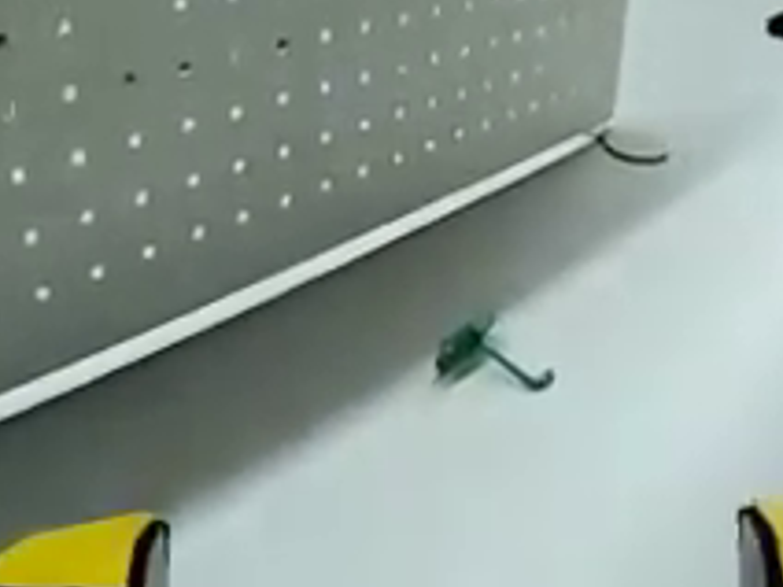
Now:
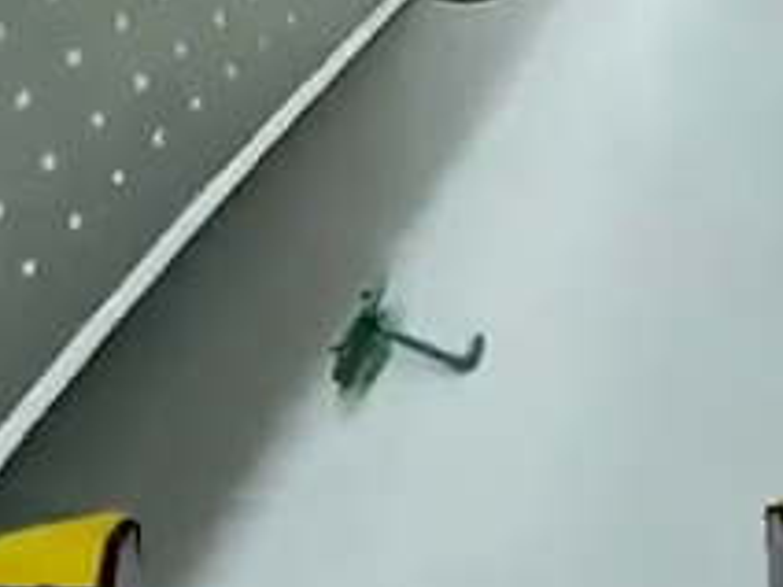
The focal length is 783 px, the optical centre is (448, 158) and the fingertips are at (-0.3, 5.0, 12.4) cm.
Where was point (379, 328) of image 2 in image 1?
[481, 343]
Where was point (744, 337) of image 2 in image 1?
[765, 423]
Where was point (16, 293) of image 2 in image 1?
[183, 247]
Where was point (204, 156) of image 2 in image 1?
[361, 212]
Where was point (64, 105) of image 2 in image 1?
[264, 129]
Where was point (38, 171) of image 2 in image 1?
[226, 170]
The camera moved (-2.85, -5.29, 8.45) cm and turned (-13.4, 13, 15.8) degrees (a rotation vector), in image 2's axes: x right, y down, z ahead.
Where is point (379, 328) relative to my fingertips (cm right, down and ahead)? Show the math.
In image 1: (481, 343)
Lens distortion: small
Without the rotation = (481, 343) rotated by (13.4, -13, -15.8) degrees = (328, 168)
Disparity in y = 168 − 328 = -160 px
Pixels from centre = 168 − 158 = 10 px
Depth = (focal length × move down − pixels from centre × move ahead) ÷ disparity = (783 × (-5.29) − 10 × 8.45) ÷ (-160) = (-4142.07 − 84.5) ÷ (-160) = -4226.57 ÷ (-160) = 26.4 cm
Right of the camera ≈ -2.4 cm
Down from the camera ≈ 5.9 cm
Offset = (right, down, depth) − fingertips = (-2.4, 5.9, 26.4) − (-0.3, 5.0, 12.4) = (-2.1, 0.9, 14.0) cm
Is that point where the fingertips would close? no
